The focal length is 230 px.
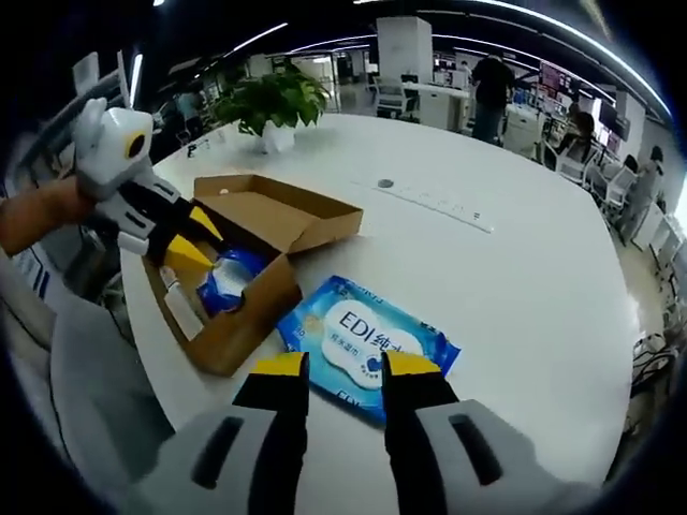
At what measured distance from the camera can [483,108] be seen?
177.4cm

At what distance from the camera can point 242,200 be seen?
1.353 ft

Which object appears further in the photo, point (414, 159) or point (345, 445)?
point (414, 159)

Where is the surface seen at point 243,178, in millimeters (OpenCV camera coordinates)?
(-228, -169, 454)

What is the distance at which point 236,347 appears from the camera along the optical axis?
0.219m

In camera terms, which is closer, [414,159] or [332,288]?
[332,288]

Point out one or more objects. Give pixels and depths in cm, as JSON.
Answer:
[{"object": "box", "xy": [230, 327], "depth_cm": 20.3}, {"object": "potted plant", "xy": [269, 102], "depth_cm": 54.5}, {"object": "flat white power strip", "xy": [435, 201], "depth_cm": 43.2}, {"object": "round table", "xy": [515, 280], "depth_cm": 27.9}]

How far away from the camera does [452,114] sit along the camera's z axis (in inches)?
94.95

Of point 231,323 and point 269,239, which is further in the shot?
point 269,239

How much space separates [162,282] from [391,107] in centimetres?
338.6

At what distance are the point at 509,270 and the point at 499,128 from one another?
106.56 inches

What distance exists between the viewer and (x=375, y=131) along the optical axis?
30.82 inches

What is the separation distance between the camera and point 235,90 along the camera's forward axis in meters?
0.488

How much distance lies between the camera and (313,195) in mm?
392

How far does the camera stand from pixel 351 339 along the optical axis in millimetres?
217

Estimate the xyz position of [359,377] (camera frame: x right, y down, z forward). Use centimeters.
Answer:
(1.4, 11.7, 19.2)

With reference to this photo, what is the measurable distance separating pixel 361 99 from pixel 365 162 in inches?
200.36

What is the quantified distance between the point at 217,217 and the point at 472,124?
290.3 cm
